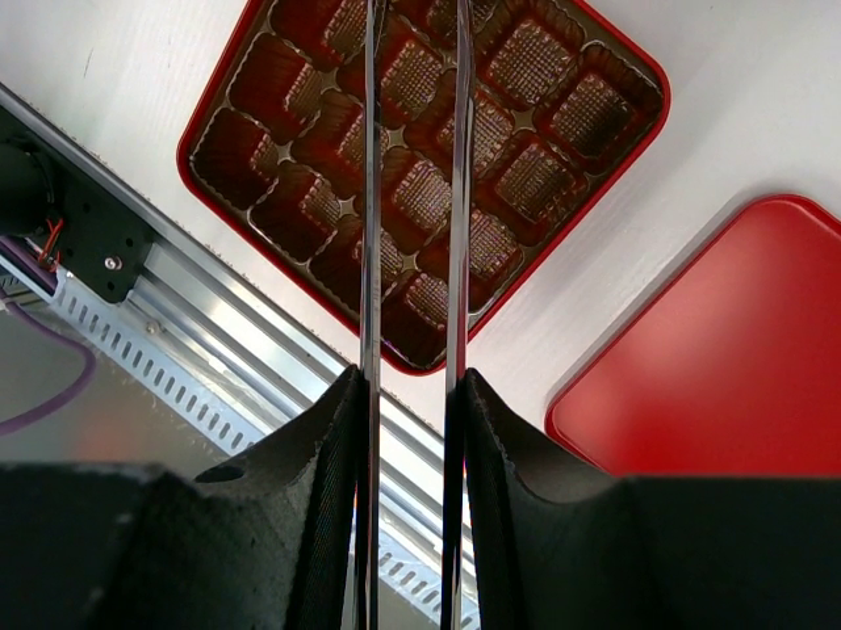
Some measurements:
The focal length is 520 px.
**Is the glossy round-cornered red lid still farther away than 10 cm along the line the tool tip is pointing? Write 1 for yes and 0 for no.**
0

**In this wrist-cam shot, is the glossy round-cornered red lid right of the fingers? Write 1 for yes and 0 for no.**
1

